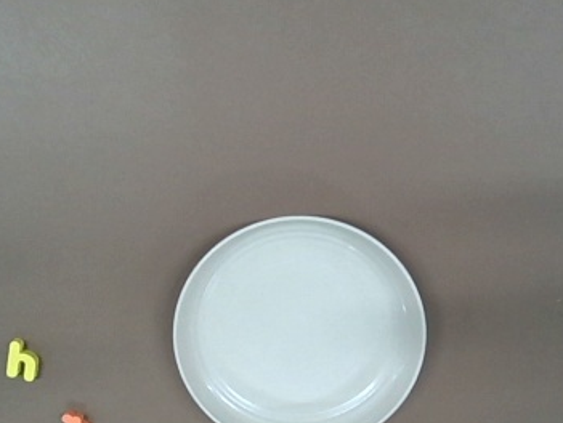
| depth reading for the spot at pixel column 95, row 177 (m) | 0.485 |
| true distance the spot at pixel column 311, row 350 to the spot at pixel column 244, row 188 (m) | 0.143 |
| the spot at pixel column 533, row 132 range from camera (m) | 0.469 |
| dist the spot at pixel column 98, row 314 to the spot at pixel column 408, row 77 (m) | 0.306 |
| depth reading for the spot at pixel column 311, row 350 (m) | 0.501 |
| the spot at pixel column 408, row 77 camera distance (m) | 0.465 |
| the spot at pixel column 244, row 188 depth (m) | 0.483 |
